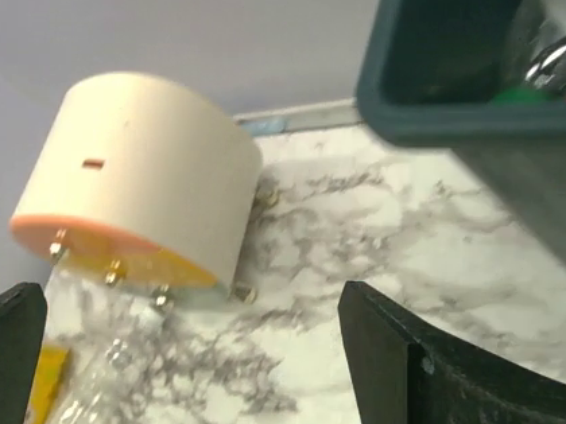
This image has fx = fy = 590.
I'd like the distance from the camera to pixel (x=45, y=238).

22.1 in

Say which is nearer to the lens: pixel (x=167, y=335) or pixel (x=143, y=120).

pixel (x=143, y=120)

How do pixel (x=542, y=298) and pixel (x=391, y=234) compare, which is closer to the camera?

pixel (x=542, y=298)

